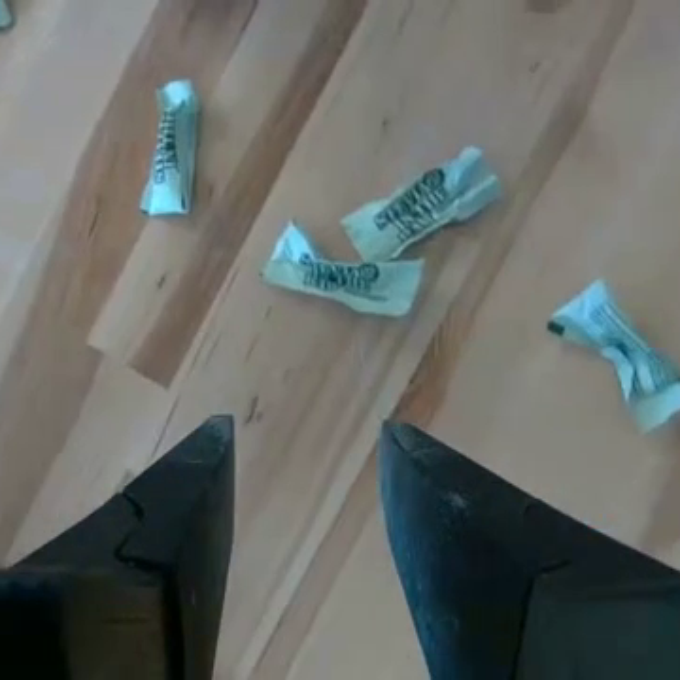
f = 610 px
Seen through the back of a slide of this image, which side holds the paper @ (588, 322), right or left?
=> left
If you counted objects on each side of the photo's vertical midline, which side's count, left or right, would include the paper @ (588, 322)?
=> right
